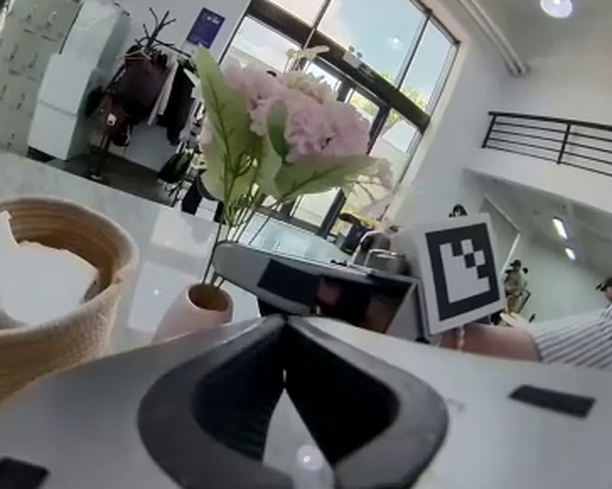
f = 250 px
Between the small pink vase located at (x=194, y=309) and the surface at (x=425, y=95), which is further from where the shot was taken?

The surface at (x=425, y=95)

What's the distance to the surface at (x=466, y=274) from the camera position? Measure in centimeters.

~15.7 centimeters

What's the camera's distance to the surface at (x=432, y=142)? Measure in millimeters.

~4053 millimeters

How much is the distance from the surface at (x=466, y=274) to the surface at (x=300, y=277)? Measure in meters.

~0.107 meters

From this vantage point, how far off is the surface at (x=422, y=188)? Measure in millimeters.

~4389 millimeters

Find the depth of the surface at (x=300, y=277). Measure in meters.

~0.152 meters

